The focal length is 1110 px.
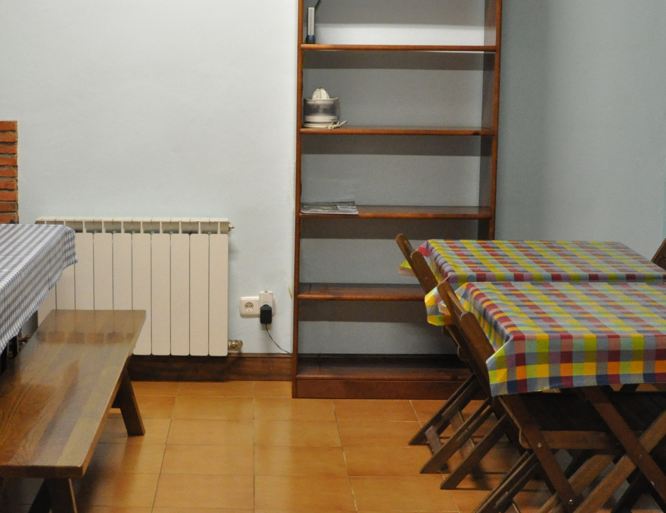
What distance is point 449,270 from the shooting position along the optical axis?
13.6 feet

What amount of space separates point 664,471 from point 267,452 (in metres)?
1.53

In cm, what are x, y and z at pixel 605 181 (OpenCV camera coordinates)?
(134, -37, 563)

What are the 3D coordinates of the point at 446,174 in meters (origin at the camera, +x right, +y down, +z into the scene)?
(0.56, -0.41, 5.55)

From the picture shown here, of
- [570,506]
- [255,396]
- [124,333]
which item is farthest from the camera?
[255,396]

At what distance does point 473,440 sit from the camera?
4821 millimetres

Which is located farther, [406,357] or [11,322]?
[406,357]

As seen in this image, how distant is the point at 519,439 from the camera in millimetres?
4238

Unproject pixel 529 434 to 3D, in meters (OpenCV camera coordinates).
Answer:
(0.58, 0.52, 3.38)

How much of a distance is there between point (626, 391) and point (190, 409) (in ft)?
6.80

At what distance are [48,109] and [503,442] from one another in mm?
2660

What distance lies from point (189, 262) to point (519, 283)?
193cm

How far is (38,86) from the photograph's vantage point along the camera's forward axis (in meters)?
5.36

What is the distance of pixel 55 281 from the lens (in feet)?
14.5

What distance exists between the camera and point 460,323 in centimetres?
354

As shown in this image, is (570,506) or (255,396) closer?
(570,506)

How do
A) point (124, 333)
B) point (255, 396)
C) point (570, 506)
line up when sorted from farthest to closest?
point (255, 396)
point (124, 333)
point (570, 506)

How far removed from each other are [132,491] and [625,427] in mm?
1824

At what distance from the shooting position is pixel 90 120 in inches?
213

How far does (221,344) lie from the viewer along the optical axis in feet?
18.0

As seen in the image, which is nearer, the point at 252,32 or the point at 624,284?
the point at 624,284

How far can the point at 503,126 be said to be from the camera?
5520 millimetres

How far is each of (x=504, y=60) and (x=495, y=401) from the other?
1898 mm
